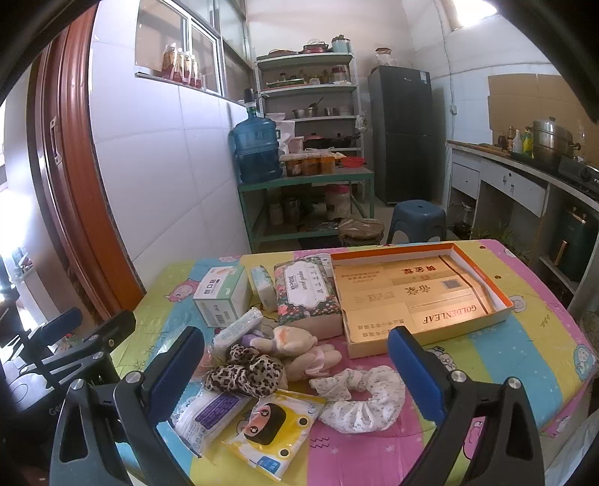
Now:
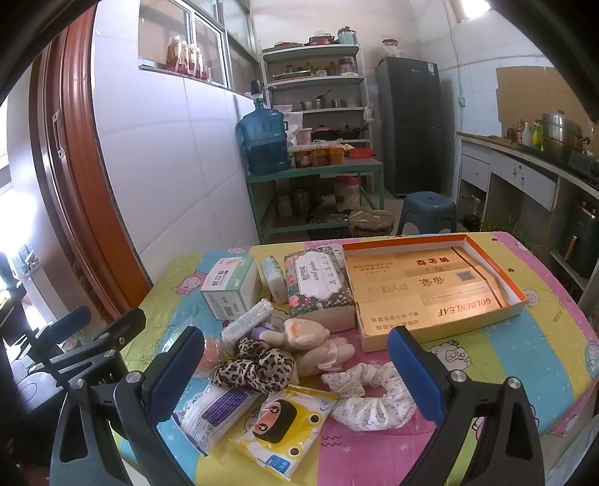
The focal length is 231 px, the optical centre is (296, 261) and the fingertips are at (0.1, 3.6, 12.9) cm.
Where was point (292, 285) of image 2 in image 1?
[281, 294]
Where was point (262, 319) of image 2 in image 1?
[252, 326]
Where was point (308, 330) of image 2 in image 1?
[296, 337]
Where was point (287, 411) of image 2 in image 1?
[276, 414]
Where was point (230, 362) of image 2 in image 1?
[222, 367]
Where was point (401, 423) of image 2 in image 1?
[386, 425]
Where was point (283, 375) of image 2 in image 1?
[272, 379]
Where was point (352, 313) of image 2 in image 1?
[339, 320]
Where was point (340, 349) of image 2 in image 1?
[327, 355]
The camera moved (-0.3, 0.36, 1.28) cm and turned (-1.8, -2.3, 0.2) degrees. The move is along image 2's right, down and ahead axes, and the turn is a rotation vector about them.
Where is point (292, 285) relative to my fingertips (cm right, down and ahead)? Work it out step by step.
Same point in image 1: (281, 294)
Lens distortion: small
Without the rotation = (281, 294) rotated by (1.8, 2.3, -0.2) degrees = (290, 287)
Parallax in x = 290 − 292 = -2 px, too small to triangulate
Estimated depth ≈ 32.6 cm
Right of the camera = (x − centre x) × depth ÷ focal length = (292 − 296) × 32.6 ÷ 231 = -0.6 cm
Down from the camera = (y − centre y) × depth ÷ focal length = (285 − 261) × 32.6 ÷ 231 = 3.4 cm
Offset = (right, down, depth) − fingertips = (-0.6, 3.4, 32.6) − (0.1, 3.6, 12.9) = (-0.7, -0.2, 19.7) cm
Is that point where the fingertips would close? no
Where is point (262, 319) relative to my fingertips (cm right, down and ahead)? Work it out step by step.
Same point in image 1: (252, 326)
Lens distortion: small
Without the rotation = (252, 326) rotated by (1.8, 2.3, -0.2) degrees = (262, 318)
Parallax in y = 318 − 319 = -1 px, too small to triangulate
Estimated depth ≈ 29.0 cm
Right of the camera ≈ -4.4 cm
Down from the camera ≈ 7.5 cm
Offset = (right, down, depth) − fingertips = (-4.4, 7.5, 29.0) − (0.1, 3.6, 12.9) = (-4.5, 3.9, 16.1) cm
Is that point where the fingertips would close? no
